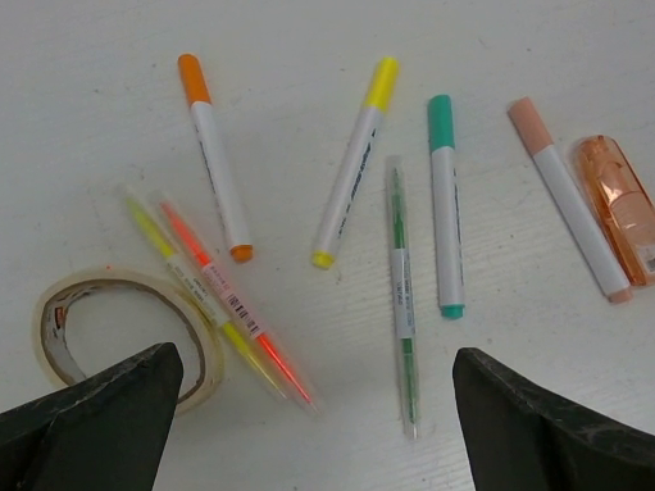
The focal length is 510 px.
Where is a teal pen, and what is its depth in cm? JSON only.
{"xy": [400, 258], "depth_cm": 27.3}
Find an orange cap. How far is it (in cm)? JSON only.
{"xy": [192, 77], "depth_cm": 28.5}
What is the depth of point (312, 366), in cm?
27.7
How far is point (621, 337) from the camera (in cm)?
27.0
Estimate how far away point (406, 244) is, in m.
0.276
